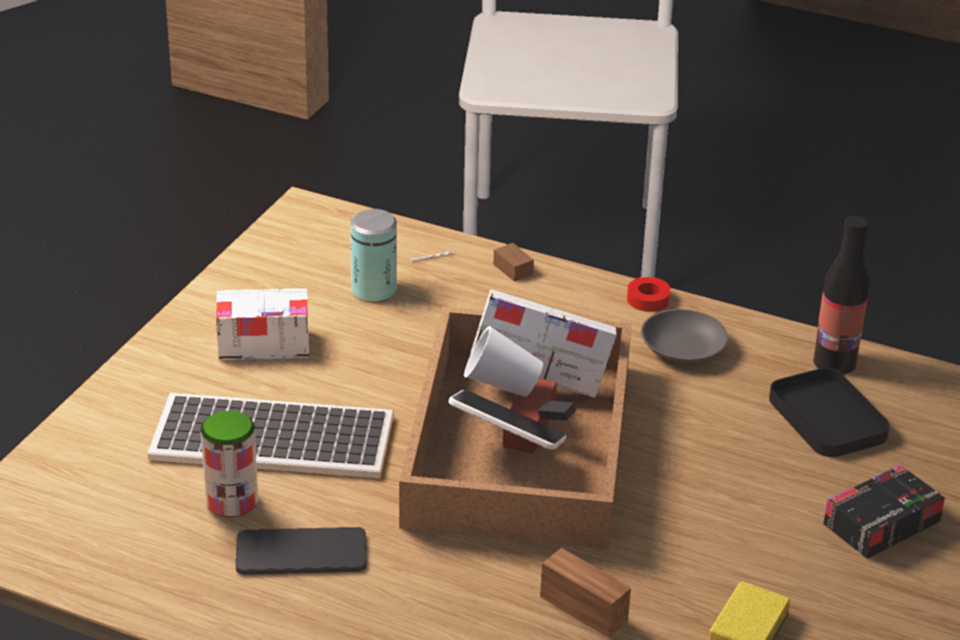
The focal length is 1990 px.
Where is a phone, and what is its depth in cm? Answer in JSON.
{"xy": [301, 550], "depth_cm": 241.3}
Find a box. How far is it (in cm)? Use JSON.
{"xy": [262, 324], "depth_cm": 271.3}
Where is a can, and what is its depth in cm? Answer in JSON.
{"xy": [373, 255], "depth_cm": 281.6}
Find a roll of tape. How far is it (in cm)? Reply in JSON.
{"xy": [648, 287], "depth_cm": 289.7}
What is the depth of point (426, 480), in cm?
242.3
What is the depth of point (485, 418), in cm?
250.8
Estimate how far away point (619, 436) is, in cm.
250.3
